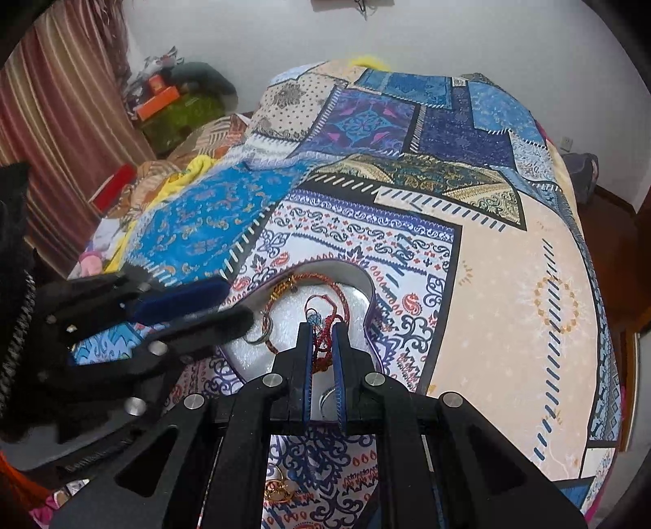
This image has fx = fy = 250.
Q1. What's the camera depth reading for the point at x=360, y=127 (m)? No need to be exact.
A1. 0.43 m

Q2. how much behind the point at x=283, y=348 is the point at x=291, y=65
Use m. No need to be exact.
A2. 0.97 m

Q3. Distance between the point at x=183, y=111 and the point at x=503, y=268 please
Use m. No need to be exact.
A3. 1.72 m

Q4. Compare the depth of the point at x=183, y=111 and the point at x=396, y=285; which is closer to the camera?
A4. The point at x=396, y=285

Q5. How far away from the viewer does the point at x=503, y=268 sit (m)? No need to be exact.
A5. 0.17 m

